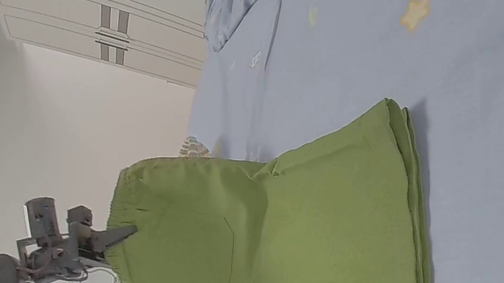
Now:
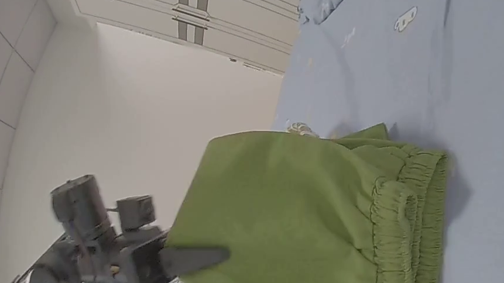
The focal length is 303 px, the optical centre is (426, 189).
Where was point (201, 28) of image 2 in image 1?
[121, 49]
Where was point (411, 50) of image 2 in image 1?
[253, 83]
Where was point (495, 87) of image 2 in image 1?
[276, 108]
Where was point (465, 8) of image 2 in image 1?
[275, 56]
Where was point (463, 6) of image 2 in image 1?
[275, 55]
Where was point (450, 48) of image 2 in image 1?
[266, 83]
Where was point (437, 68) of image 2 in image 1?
[260, 96]
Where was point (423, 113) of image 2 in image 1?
[252, 125]
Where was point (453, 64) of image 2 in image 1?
[265, 94]
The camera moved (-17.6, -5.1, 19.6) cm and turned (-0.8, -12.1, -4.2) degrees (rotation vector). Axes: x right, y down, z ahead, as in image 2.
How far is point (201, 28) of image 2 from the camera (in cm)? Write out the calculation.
Same point in image 1: (121, 49)
Lens distortion: too large to triangulate
Estimated depth ≈ 150.5 cm
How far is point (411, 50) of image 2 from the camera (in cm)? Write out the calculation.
Same point in image 1: (253, 83)
Lens distortion: too large to triangulate
Estimated depth ≈ 35.4 cm
